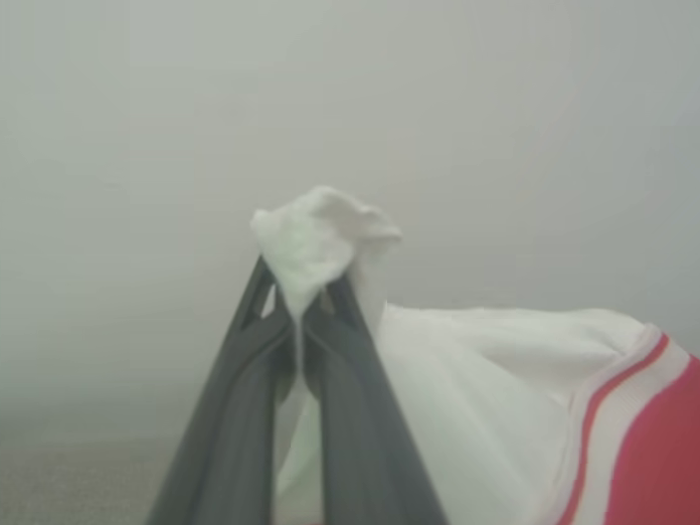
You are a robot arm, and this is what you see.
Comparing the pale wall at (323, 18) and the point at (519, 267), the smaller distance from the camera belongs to the pale wall at (323, 18).
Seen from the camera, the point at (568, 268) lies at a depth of 615 millimeters.
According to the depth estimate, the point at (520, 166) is 540 millimeters from the camera.
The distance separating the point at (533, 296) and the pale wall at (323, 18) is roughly 411 millimeters.
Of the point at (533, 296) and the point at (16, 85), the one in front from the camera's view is the point at (16, 85).
